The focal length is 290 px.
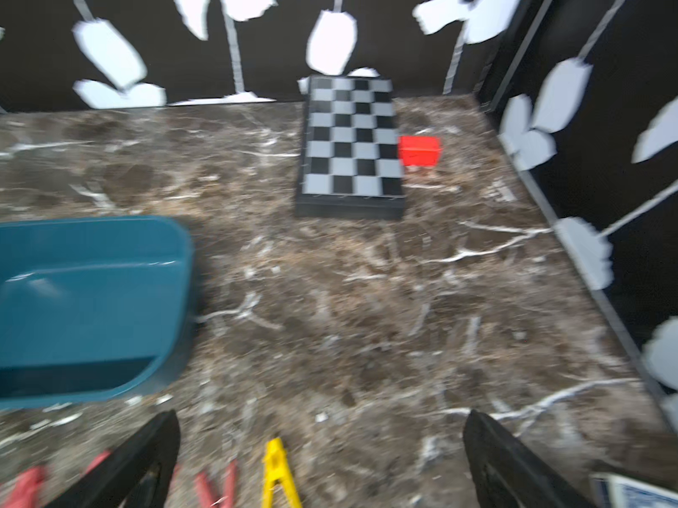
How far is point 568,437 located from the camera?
10.70 inches

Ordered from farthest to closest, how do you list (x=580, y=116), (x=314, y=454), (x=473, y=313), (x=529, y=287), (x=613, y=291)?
1. (x=580, y=116)
2. (x=613, y=291)
3. (x=529, y=287)
4. (x=473, y=313)
5. (x=314, y=454)

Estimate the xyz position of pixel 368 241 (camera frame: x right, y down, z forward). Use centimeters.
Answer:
(3.5, -1.5, 37.0)

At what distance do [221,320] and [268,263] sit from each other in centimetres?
8.1

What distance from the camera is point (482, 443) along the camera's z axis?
0.086m

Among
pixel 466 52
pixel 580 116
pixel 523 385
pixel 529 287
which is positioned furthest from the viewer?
pixel 466 52

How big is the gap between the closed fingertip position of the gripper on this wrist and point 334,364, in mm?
200

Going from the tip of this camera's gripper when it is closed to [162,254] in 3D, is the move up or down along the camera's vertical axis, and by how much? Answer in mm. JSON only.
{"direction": "up", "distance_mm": 52}

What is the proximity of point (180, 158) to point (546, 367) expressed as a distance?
1.731 feet

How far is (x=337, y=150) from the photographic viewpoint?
40.9cm

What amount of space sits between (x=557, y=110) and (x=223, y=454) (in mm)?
604

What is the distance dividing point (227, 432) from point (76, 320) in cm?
20.1

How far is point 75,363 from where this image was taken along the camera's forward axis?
261 millimetres

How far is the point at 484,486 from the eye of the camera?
0.085m

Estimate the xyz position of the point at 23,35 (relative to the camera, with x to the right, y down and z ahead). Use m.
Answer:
(-0.484, -0.312, 0.409)

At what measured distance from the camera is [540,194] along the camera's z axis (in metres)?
0.489

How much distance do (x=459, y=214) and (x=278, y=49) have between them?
387mm

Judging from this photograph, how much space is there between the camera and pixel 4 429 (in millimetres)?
231

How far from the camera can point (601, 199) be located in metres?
0.401

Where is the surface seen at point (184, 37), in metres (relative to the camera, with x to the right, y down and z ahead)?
(-0.249, -0.323, 0.446)

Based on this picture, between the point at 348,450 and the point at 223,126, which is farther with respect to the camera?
the point at 223,126

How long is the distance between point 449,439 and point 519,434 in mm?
65

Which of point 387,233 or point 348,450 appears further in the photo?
point 387,233

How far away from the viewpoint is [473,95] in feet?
1.932

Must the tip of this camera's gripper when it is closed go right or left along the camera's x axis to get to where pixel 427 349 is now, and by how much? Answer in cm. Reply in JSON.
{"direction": "right", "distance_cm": 9.7}

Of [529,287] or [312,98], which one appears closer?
[529,287]

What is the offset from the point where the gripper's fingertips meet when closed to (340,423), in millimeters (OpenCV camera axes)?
(6, 93, 166)
